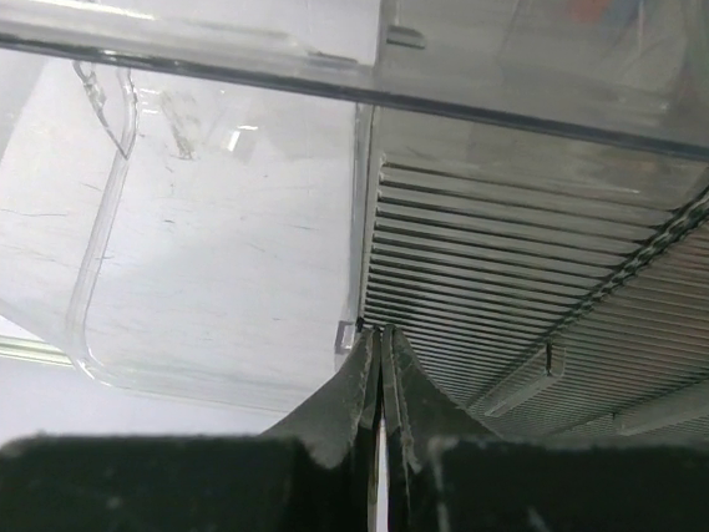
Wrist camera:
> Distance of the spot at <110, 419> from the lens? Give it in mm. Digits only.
962
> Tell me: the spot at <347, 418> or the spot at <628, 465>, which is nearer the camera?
spot at <628, 465>
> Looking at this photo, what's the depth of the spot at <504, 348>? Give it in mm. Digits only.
144
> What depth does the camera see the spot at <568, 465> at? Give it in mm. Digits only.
32
